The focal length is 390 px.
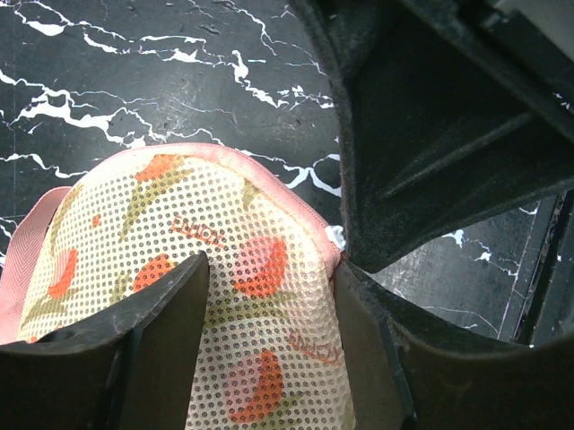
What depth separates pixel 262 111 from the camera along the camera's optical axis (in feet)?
0.80

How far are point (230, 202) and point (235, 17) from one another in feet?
0.53

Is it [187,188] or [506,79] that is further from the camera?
[187,188]

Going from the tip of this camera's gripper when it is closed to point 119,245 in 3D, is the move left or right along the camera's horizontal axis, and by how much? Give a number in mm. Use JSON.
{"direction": "left", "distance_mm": 62}

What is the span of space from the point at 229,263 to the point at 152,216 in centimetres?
3.8

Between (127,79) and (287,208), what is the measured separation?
17.1 cm

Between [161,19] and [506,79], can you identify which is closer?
[506,79]

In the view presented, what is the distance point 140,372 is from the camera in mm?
77

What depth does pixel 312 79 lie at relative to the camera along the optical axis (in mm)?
247

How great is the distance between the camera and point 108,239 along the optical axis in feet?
0.52

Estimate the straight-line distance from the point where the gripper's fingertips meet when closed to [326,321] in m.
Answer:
0.03

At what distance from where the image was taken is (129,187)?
0.530 feet

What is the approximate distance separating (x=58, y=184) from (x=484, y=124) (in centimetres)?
24.3

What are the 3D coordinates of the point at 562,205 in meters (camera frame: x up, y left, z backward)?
(0.006, -0.163, -0.233)

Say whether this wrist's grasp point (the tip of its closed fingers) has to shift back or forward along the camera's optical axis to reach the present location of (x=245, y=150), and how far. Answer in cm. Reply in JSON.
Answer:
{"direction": "forward", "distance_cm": 9.2}

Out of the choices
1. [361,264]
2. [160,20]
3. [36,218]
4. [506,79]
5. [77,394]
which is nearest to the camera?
[77,394]

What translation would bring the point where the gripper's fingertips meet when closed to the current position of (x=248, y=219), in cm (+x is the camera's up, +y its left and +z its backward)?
(1.9, 0.8, -0.1)

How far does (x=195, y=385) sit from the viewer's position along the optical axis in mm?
146

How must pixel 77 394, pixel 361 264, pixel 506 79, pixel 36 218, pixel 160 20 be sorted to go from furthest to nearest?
pixel 160 20, pixel 36 218, pixel 361 264, pixel 506 79, pixel 77 394

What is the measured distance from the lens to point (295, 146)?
0.24 metres

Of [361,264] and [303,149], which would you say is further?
[303,149]

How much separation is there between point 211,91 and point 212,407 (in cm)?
18.4

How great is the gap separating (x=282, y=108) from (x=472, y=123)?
16.4cm

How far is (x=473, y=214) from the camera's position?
0.11 meters

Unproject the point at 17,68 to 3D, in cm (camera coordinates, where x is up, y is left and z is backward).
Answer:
(9.9, 18.2, -25.4)

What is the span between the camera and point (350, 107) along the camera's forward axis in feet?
0.30

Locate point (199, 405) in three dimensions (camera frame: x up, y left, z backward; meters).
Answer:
(-0.073, 0.033, -0.145)
